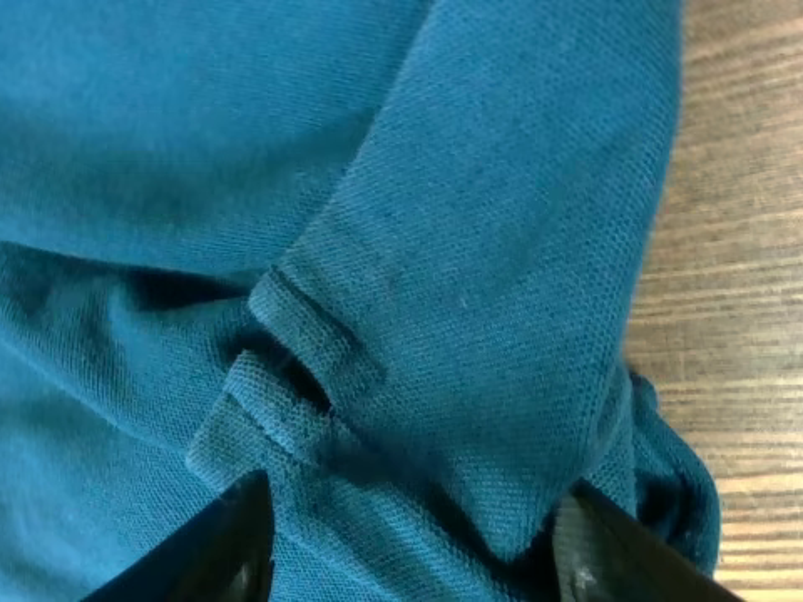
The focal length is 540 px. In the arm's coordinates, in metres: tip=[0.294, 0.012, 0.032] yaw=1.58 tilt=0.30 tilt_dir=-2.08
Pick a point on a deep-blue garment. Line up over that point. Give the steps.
Deep-blue garment: at (273, 214)
Spot straight below the gripper: (439, 460)
Gap right in the image ≈ -0.045 m
Gap up in the image ≈ 0.043 m
Image right, in the arm's axes = (cos(yaw), sin(yaw)) = (cos(1.58), sin(1.58)) = (-0.009, 1.000)
Image up, in the arm's axes = (-sin(yaw), cos(yaw)) = (-1.000, -0.009)
Move = gap right × image right + gap up × image up = -0.045 × (-0.009, 1.000) + 0.043 × (-1.000, -0.009) = (-0.043, -0.045) m
New position = tip + move = (0.294, 0.012) + (-0.043, -0.045) = (0.251, -0.033) m
Distance to move = √((-0.043)² + (-0.045)²) = 0.062 m
Already lined up (within 0.02 m)? 0.062 ≥ 0.02, so no
